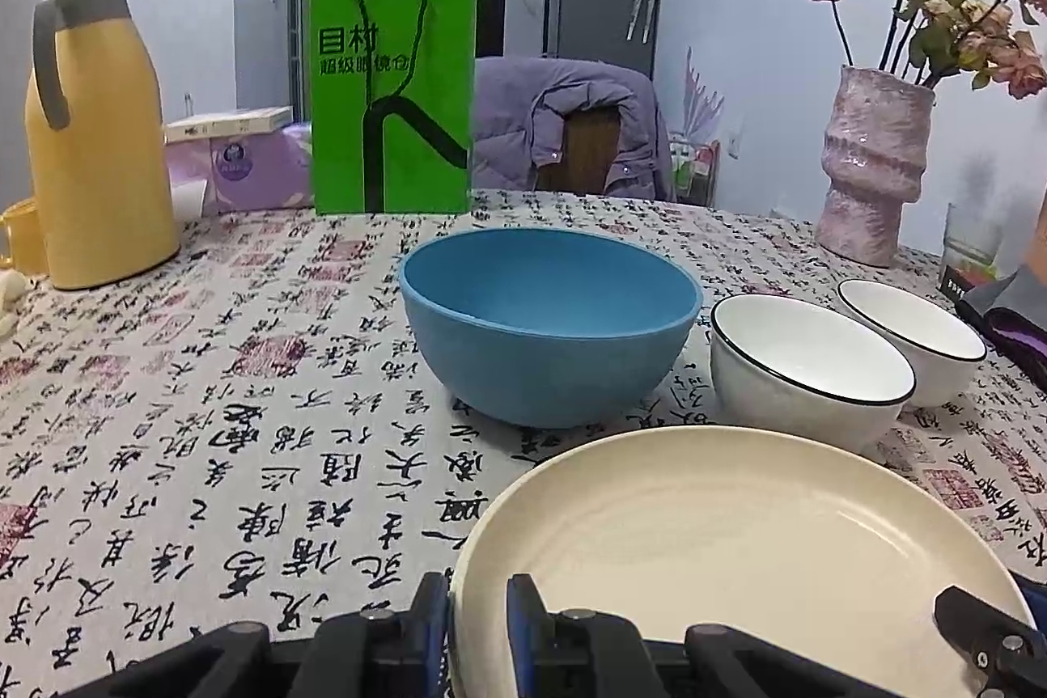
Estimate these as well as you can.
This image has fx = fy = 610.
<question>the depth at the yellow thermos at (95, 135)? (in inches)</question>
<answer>Roughly 15.9 in from the viewpoint.</answer>
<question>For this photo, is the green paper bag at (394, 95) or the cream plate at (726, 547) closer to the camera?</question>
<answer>The cream plate is closest.</answer>
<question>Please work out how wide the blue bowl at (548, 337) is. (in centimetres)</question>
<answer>I'd say 12.5 cm.</answer>
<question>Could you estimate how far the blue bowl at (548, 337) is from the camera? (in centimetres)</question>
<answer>Around 23.3 cm.</answer>
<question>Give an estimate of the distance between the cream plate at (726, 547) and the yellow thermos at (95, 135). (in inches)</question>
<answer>Just about 22.2 in.</answer>
